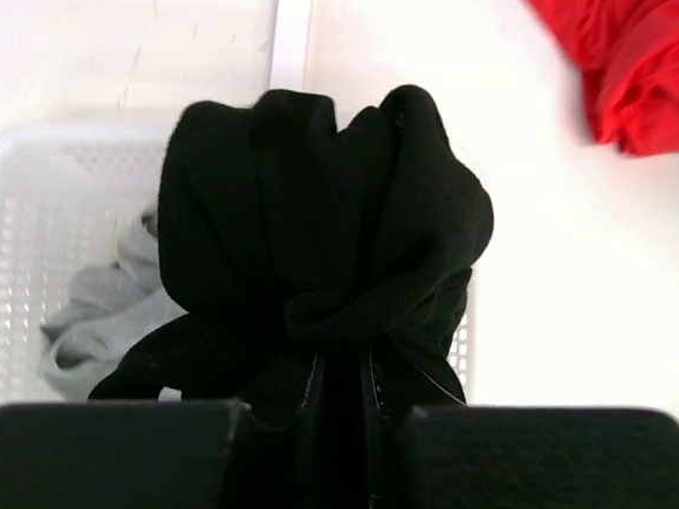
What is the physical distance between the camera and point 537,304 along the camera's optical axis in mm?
411

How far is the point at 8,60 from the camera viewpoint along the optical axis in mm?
430

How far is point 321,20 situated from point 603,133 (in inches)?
10.87

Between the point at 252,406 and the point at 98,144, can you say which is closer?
the point at 252,406

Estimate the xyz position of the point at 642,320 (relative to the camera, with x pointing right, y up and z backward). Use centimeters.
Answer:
(27.9, -6.0, -41.0)

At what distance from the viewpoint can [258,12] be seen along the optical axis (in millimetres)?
433

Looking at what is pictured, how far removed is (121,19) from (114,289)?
0.889 ft

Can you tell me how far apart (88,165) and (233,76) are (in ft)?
0.517

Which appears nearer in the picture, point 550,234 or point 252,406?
point 252,406

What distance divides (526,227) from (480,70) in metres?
0.153

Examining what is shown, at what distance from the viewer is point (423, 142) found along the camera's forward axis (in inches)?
4.91

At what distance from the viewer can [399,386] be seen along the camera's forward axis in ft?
0.276

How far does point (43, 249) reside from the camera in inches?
13.80

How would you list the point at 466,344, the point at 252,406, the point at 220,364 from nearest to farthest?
the point at 252,406 → the point at 220,364 → the point at 466,344

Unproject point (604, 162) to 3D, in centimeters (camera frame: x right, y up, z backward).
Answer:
(24.9, 8.7, -42.3)

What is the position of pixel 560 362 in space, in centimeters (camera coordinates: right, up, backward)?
(20.0, -9.7, -40.6)

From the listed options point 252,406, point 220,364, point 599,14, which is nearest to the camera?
point 252,406

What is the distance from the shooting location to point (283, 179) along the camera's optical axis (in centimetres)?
12.7

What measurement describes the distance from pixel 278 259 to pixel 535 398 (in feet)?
1.196

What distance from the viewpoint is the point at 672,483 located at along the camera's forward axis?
0.030 meters

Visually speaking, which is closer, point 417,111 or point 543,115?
point 417,111

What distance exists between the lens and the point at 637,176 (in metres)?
0.422

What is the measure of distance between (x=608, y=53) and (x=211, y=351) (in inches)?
17.24
